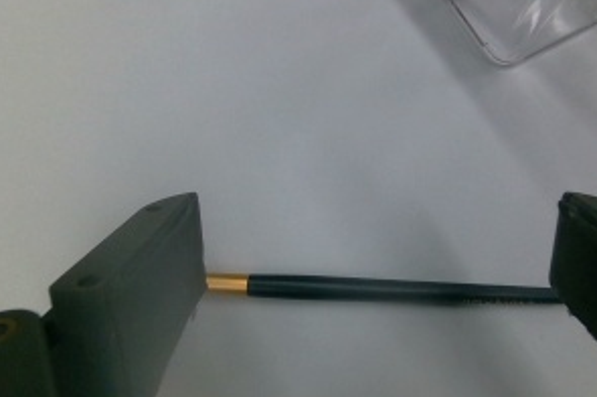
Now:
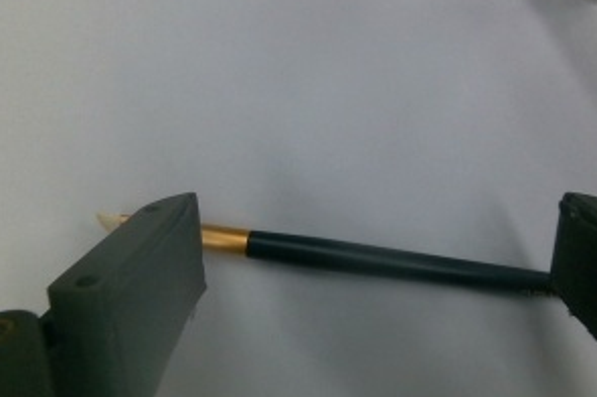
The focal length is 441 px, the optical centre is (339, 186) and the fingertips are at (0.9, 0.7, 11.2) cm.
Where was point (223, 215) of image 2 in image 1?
[223, 263]
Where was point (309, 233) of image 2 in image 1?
[298, 272]
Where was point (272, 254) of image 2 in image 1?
[271, 291]
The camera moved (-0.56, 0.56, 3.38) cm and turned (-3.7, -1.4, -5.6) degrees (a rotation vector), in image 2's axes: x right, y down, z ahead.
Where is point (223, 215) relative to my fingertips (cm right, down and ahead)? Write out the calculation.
In image 1: (223, 263)
Lens distortion: small, but there's too little parallax to triangulate reliably
Depth: about 12.6 cm
Right of the camera = (x - centre x) * depth / focal length = (223 - 339) * 12.6 / 441 = -3.3 cm
Down from the camera = (y - centre y) * depth / focal length = (215 - 186) * 12.6 / 441 = 0.8 cm
Offset = (right, down, depth) - fingertips = (-3.3, 0.8, 12.6) - (0.9, 0.7, 11.2) = (-4.2, 0.1, 1.4) cm
Would the fingertips close on that exact spot? maybe
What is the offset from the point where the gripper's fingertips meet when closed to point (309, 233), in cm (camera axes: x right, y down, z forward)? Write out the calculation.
In image 1: (298, 272)
Lens distortion: small
Corrected for the turn = (298, 272) rotated by (3.7, 1.4, 5.6) degrees = (302, 239)
Shift in x = 302 - 309 = -7 px, too small to triangulate
Depth: about 12.4 cm
Right of the camera = (x - centre x) * depth / focal length = (309 - 339) * 12.4 / 441 = -0.8 cm
Down from the camera = (y - centre y) * depth / focal length = (233 - 186) * 12.4 / 441 = 1.3 cm
Offset = (right, down, depth) - fingertips = (-0.8, 1.3, 12.4) - (0.9, 0.7, 11.2) = (-1.7, 0.6, 1.2) cm
Would the fingertips close on that exact spot? maybe
